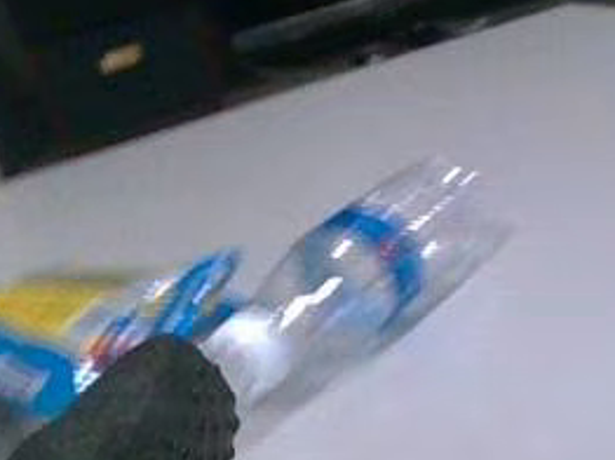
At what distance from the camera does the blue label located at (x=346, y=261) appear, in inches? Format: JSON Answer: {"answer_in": 15.0}
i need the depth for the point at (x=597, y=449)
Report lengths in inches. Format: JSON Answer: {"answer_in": 11.3}
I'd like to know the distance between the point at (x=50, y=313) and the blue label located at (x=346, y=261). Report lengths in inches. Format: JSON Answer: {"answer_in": 5.1}
